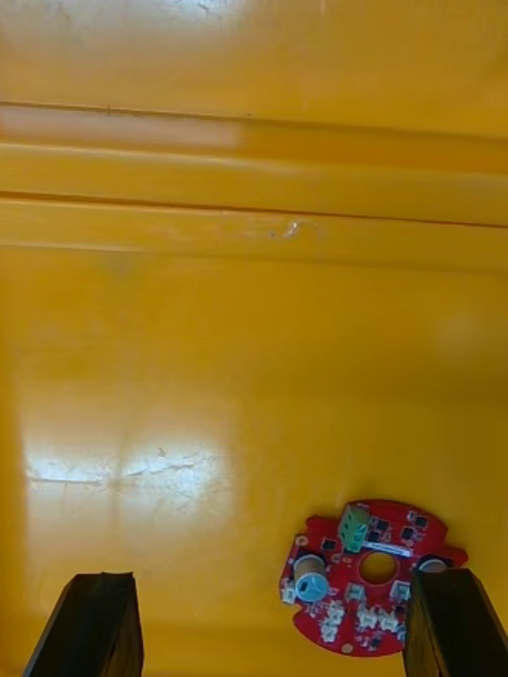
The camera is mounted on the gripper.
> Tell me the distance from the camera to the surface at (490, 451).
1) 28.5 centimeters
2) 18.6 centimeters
1)
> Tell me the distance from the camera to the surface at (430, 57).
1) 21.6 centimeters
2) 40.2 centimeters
1)
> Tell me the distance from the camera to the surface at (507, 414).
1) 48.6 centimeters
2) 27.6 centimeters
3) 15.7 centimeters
2)
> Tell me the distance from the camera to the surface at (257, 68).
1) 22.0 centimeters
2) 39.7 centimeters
1)
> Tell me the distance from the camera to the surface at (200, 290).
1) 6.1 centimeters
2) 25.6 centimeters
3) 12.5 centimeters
2)
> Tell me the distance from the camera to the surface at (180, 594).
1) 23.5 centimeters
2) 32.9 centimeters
2)
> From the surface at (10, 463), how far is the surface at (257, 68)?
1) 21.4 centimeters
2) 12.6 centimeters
1)
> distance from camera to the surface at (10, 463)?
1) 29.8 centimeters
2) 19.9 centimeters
1)
